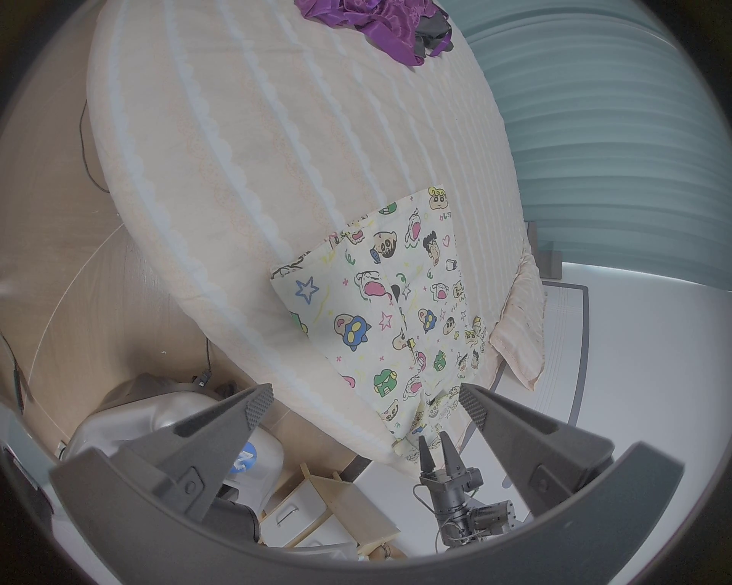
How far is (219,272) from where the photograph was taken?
151 millimetres

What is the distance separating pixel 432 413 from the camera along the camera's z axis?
1.424 ft

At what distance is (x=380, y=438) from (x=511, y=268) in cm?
87.5

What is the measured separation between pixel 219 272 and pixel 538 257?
6.277ft

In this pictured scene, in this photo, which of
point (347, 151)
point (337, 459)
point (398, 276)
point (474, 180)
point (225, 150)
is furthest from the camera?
point (337, 459)

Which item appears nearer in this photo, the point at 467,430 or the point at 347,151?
the point at 347,151

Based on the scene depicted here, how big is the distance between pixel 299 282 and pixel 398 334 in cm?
16.7

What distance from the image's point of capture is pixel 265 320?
182 millimetres

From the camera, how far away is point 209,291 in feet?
0.493

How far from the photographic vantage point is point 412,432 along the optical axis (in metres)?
0.355

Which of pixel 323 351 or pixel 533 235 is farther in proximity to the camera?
pixel 533 235

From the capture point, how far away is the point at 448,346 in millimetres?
434

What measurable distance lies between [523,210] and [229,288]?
1837mm

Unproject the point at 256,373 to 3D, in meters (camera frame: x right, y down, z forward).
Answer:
(-0.122, 0.091, 0.197)

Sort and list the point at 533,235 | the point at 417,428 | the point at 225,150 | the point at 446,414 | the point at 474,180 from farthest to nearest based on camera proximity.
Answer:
the point at 533,235, the point at 446,414, the point at 474,180, the point at 417,428, the point at 225,150

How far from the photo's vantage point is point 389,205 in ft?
0.856

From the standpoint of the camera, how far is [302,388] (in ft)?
0.720

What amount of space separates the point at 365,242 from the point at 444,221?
20.2cm

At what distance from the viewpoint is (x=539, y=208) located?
43.61 inches

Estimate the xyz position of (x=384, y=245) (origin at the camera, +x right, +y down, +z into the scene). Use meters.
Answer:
(0.028, -0.066, 0.267)

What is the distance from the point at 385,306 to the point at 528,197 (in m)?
1.614

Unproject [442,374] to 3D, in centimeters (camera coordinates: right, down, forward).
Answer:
(17.3, 18.3, 40.6)

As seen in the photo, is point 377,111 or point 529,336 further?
point 529,336
